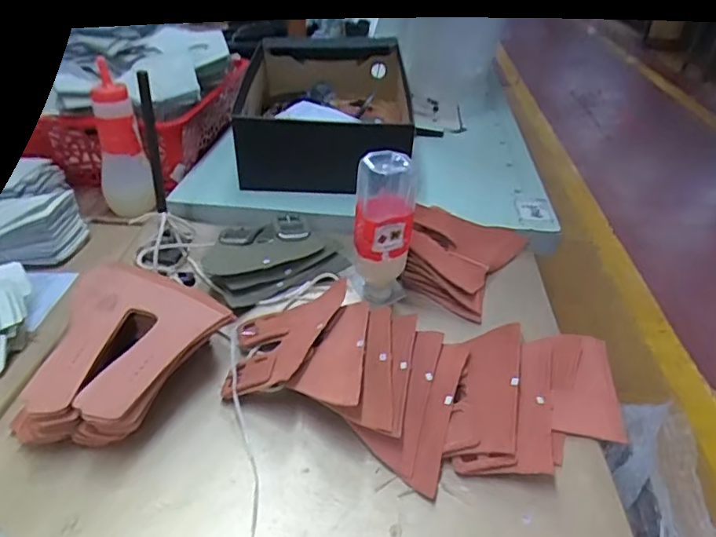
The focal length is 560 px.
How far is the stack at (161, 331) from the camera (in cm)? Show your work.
Edges: (169, 277), (21, 444)
Actual size ≈ 20.6 cm
Apparent size = √((169 − 21)² + (444 − 277)²) = 223 px
Depth = focal length × actual size / apparent size = 560 × 20.6 / 223 = 51.7 cm
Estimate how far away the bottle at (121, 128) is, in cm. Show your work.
Edges: (103, 57), (130, 218)
Actual size ≈ 21.4 cm
Apparent size = √((130 − 103)² + (218 − 57)²) = 163 px
Depth = focal length × actual size / apparent size = 560 × 21.4 / 163 = 73.5 cm
